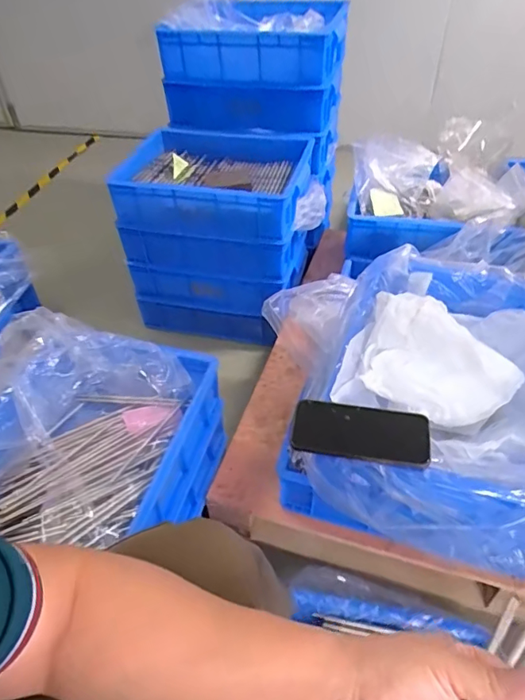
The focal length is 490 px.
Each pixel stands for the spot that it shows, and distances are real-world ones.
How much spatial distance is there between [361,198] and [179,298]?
498 millimetres

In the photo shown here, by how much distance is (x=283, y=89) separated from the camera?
41.85 inches

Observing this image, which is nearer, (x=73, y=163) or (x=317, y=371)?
(x=317, y=371)

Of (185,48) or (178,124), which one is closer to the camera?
(185,48)

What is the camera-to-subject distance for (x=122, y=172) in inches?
41.26

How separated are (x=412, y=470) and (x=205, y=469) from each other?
0.400 m

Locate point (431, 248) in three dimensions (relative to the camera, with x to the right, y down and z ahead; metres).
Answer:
(0.352, -0.210, 1.038)

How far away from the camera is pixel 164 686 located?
0.303 meters

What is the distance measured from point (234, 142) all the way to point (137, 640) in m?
1.103

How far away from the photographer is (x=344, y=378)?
0.655 meters

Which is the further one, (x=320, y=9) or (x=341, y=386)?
(x=320, y=9)

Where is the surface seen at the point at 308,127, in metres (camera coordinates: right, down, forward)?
(0.105, -0.508, 1.143)

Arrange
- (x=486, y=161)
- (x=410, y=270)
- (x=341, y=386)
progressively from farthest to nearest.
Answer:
(x=486, y=161) > (x=410, y=270) > (x=341, y=386)

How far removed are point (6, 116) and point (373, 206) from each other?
213.7 cm

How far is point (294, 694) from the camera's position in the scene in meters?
0.300

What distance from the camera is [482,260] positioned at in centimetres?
98.1

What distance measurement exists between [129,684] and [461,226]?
98.5cm

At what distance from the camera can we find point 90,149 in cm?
207.2

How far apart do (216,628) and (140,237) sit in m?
0.945

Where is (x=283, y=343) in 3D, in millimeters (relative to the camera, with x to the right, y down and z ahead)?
(45, -14, 1075)

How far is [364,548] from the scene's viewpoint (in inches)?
30.96

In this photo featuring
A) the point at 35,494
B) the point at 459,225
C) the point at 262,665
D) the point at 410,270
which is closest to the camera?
the point at 262,665

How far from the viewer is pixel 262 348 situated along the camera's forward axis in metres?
1.244
